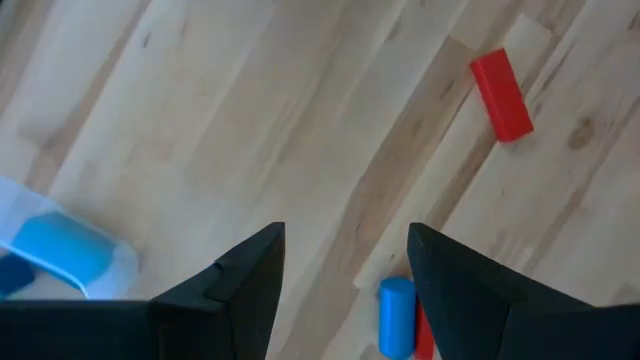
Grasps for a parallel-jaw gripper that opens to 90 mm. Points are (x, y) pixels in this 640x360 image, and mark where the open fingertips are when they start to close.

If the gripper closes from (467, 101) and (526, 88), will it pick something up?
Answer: Yes

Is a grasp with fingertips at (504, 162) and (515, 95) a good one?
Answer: No

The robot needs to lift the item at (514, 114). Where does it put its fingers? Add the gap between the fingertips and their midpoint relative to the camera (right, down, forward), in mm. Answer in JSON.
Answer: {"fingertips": [[474, 108], [523, 86]], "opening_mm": 47, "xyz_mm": [152, -73, 277]}

